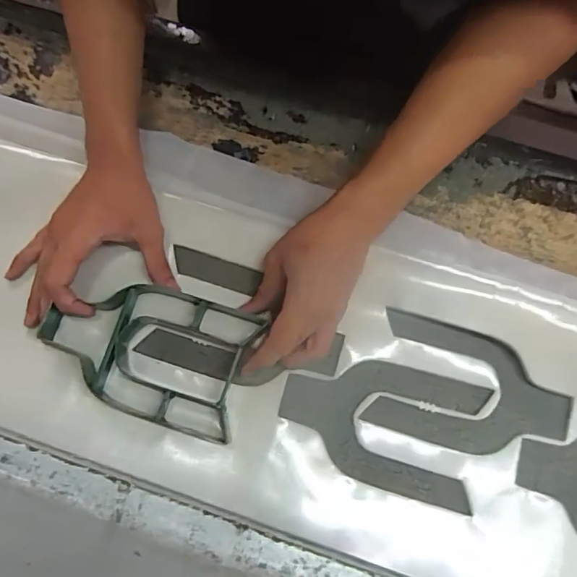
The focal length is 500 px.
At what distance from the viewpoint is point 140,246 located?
432 millimetres

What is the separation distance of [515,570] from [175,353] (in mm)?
327

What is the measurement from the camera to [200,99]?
1.702 ft

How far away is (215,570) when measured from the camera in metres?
0.307

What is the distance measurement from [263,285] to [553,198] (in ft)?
0.999

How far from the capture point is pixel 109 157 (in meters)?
0.424

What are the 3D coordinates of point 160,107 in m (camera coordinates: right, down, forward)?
(-0.132, -0.187, 0.516)

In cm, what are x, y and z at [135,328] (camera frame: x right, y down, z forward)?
(-13.5, 3.5, 44.0)

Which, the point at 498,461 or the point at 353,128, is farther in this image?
the point at 353,128

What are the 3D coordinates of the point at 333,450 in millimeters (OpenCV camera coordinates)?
(38, 136, 419)

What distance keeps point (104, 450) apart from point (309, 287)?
0.224 metres

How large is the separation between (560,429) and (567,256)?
0.541 feet

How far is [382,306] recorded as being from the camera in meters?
0.445

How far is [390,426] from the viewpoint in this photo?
42.1 centimetres

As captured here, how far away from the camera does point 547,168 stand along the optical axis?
1.646 feet

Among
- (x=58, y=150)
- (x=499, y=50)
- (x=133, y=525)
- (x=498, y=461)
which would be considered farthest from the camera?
(x=58, y=150)

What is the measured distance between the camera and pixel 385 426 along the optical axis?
420 mm

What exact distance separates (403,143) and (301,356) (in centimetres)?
19.4

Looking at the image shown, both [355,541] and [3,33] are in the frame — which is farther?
[3,33]

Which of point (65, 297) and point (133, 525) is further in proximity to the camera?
point (65, 297)

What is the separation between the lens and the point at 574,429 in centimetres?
42.2

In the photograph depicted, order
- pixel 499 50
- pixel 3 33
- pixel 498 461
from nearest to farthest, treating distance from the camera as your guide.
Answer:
pixel 499 50 < pixel 498 461 < pixel 3 33

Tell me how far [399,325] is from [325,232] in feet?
0.373
